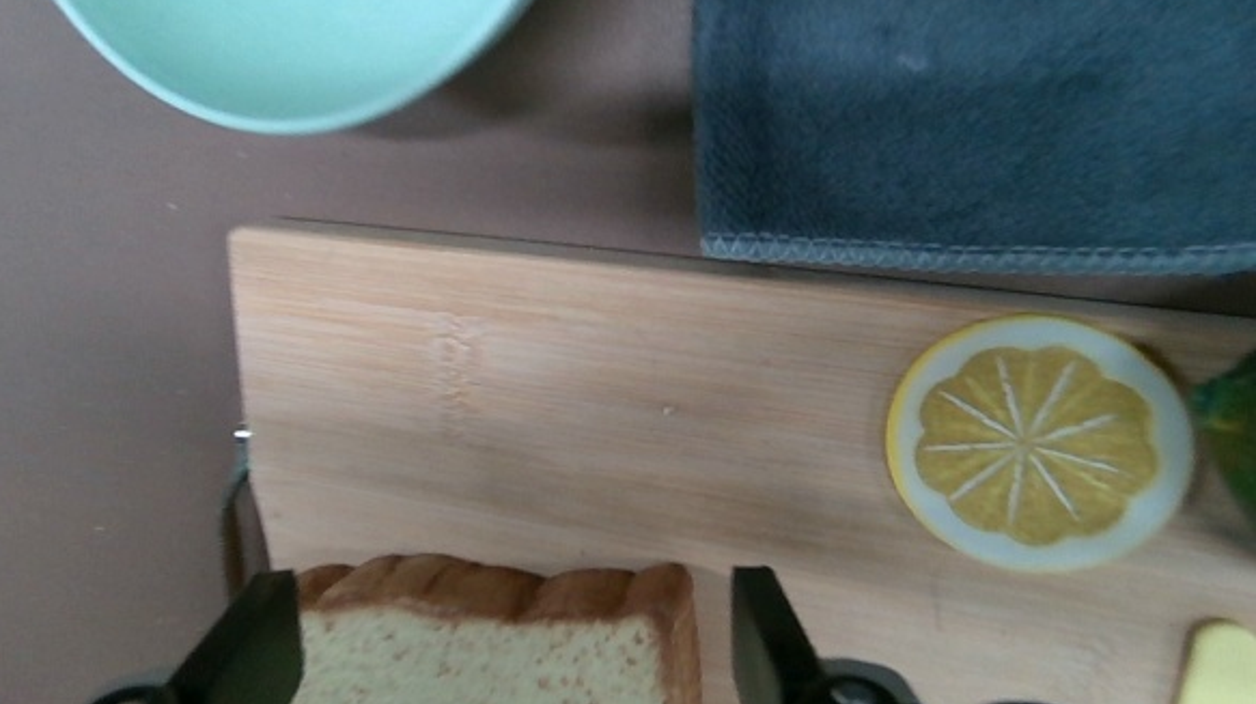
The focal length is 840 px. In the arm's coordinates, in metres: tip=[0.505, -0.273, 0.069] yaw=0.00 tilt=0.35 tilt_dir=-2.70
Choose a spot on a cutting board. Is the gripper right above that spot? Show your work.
Cutting board: at (546, 410)
Where the gripper would land: (593, 465)
Error right in the image: about -0.012 m
Error up in the image: about 0.014 m
Image right, in the arm's axes = (cos(yaw), sin(yaw)) = (cos(0.00), sin(0.00)) = (1.000, 0.000)
Image up, in the arm's axes = (-sin(yaw), cos(yaw)) = (0.000, 1.000)
Move = error right * image right + error up * image up = -0.012 * (1.000, 0.000) + 0.014 * (0.000, 1.000) = (-0.012, 0.014) m
New position = tip + move = (0.505, -0.273) + (-0.012, 0.014) = (0.493, -0.259) m
Distance to move = sqrt((-0.012)^2 + 0.014^2) = 0.018 m
Lined up (within 0.02 m)? 0.018 < 0.02, so yes
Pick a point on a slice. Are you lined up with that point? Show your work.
Slice: at (1037, 438)
Where the gripper would land: (593, 465)
Error right in the image: about 0.099 m
Error up in the image: about 0.023 m
Image right, in the arm's axes = (cos(yaw), sin(yaw)) = (cos(0.00), sin(0.00)) = (1.000, 0.000)
Image up, in the arm's axes = (-sin(yaw), cos(yaw)) = (0.000, 1.000)
Move = error right * image right + error up * image up = 0.099 * (1.000, 0.000) + 0.023 * (0.000, 1.000) = (0.099, 0.023) m
New position = tip + move = (0.505, -0.273) + (0.099, 0.023) = (0.604, -0.250) m
Distance to move = sqrt(0.099^2 + 0.023^2) = 0.102 m
Lined up (within 0.02 m)? 0.102 >= 0.02, so no
